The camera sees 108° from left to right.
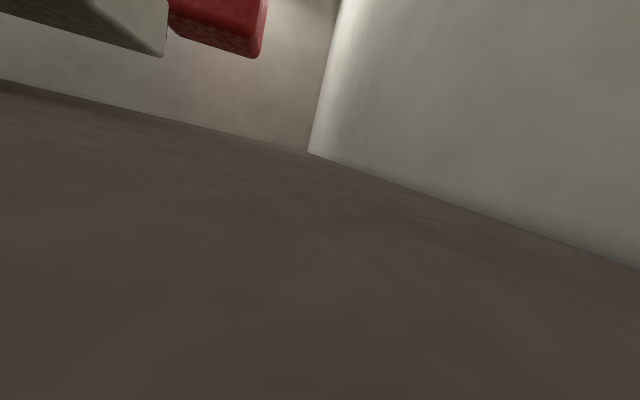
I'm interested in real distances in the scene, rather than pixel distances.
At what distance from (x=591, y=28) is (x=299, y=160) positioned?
70.8cm

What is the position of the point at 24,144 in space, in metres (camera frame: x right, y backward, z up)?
(-0.228, -0.180, 0.043)

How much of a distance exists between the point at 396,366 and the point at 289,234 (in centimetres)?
8.2

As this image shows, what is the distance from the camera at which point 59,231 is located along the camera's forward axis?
0.081 m

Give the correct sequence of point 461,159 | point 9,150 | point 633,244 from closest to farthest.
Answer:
point 9,150 → point 633,244 → point 461,159

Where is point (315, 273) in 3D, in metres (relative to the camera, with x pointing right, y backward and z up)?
(-0.002, -0.095, -0.030)

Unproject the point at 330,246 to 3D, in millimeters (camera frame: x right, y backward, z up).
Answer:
(6, -126, -25)

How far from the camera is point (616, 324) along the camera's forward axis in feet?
0.379

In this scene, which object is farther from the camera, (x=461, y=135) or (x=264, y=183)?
(x=461, y=135)

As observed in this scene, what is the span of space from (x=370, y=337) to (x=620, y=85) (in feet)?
1.768

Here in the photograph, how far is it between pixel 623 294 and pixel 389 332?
22.3 cm

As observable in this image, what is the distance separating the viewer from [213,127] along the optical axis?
3.057m

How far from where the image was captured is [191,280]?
0.073m

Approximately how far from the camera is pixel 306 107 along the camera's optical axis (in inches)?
126.25

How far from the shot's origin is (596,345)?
9.2 cm

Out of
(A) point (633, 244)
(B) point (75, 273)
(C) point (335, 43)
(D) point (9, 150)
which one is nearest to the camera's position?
(B) point (75, 273)

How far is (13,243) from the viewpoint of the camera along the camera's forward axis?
0.229ft

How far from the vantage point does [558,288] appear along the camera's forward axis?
0.148m

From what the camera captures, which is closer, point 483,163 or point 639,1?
point 639,1

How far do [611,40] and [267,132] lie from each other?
123.76 inches

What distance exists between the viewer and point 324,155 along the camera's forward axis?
85.53 inches

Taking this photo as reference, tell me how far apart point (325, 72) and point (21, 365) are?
347.7cm

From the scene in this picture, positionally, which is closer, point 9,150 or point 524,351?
point 524,351
